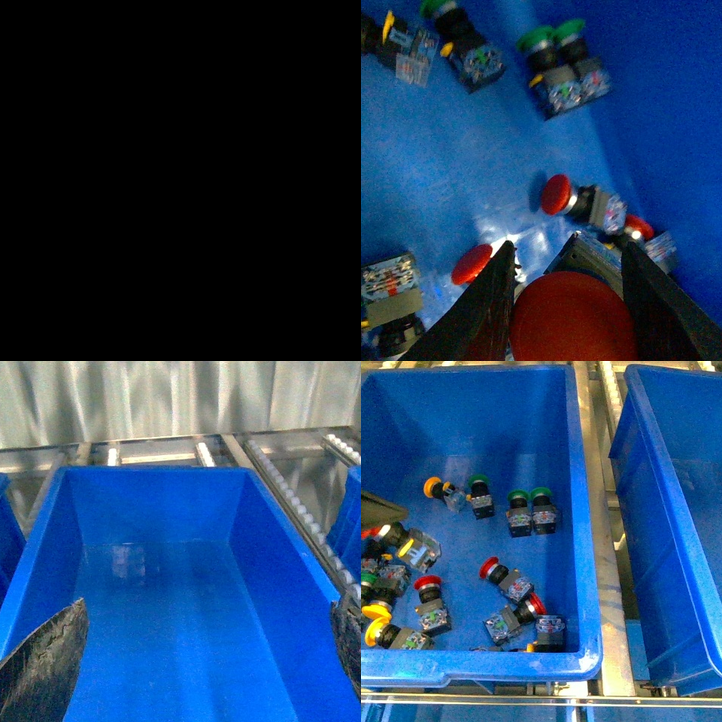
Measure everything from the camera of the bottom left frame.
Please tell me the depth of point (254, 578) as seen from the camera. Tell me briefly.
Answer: I'd estimate 544 millimeters.
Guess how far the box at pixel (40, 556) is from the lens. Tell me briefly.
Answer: 379 millimeters, roughly.
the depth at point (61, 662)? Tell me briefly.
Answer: It's roughly 84 millimeters from the lens.
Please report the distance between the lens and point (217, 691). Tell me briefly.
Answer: Estimated at 404 millimeters.
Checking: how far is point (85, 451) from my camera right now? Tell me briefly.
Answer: Estimated at 972 millimeters.
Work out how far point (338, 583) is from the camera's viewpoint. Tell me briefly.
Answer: Estimated at 548 millimeters.
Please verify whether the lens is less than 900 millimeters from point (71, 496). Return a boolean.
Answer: True
